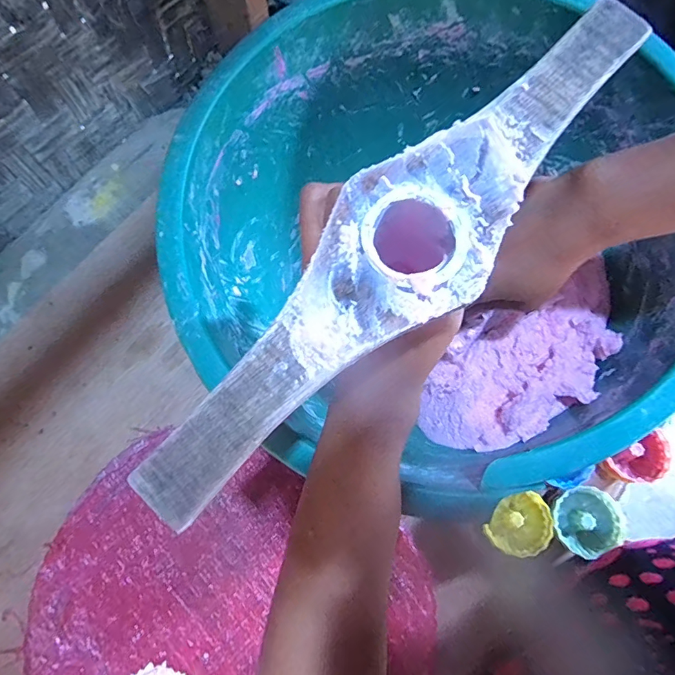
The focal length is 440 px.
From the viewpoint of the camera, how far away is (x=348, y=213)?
0.187 m

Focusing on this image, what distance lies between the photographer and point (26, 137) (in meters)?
0.562

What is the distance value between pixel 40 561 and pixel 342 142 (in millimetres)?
549

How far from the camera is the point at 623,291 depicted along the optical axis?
16.60 inches

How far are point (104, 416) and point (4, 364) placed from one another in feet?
0.447

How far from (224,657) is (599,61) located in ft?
1.733

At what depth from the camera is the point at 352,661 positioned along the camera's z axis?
0.866ft

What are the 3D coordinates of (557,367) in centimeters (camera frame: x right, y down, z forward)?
(18.9, 2.6, 37.6)

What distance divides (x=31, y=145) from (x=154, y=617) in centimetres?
58.7

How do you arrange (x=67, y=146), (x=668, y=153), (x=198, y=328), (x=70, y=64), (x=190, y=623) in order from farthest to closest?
(x=67, y=146)
(x=70, y=64)
(x=190, y=623)
(x=198, y=328)
(x=668, y=153)

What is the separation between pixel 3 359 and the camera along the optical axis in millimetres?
501

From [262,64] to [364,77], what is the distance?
0.129m

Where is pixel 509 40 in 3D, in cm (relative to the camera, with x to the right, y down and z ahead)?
(16.5, -28.5, 42.2)

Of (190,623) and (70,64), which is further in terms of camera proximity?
(70,64)

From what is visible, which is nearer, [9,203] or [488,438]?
[488,438]

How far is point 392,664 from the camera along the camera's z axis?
0.407m

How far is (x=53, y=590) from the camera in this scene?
424 mm

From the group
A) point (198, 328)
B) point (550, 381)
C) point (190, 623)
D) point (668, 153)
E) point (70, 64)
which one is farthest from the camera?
point (70, 64)

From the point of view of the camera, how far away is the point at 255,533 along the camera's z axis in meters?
0.447

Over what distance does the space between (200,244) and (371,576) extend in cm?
28.7

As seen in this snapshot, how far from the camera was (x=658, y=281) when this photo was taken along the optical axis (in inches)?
14.84

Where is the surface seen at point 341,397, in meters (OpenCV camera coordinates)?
(0.003, 0.036, 0.264)
